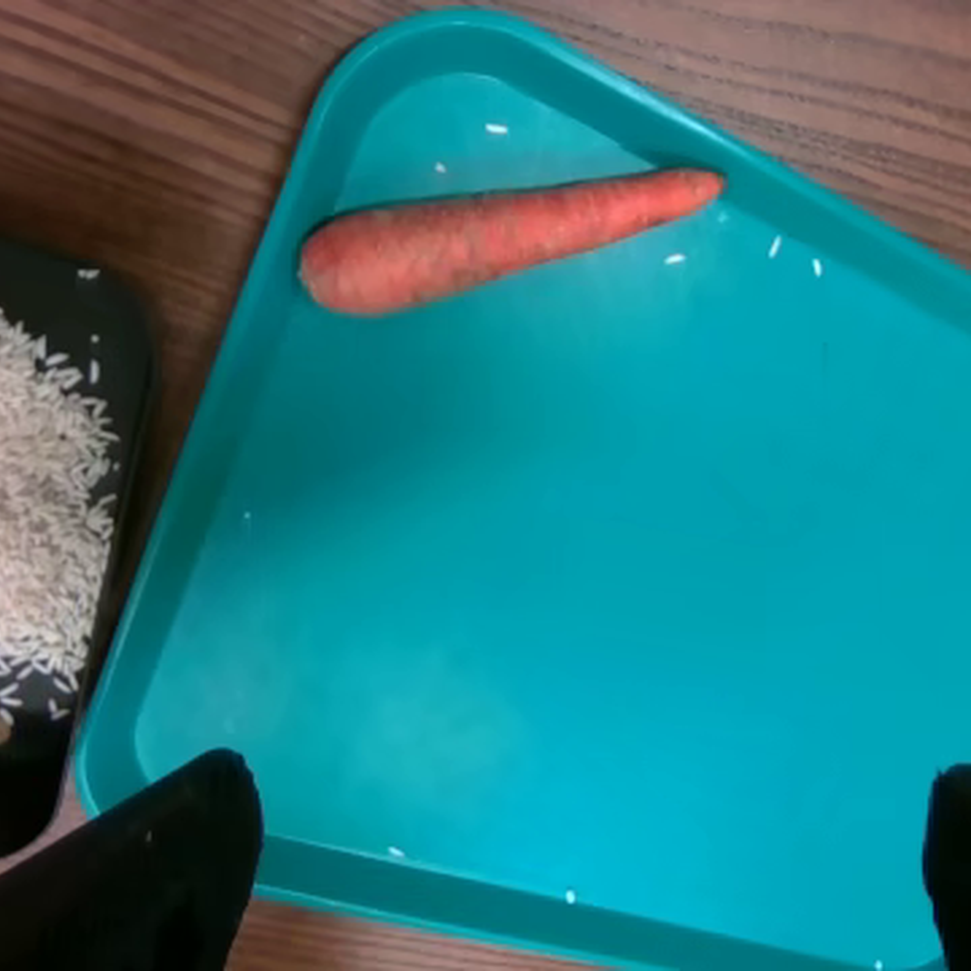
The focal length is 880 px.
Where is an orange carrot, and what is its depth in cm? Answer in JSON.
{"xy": [500, 233], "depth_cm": 25.0}
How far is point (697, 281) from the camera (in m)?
0.291
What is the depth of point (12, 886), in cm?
6.3
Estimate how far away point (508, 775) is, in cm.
33.6
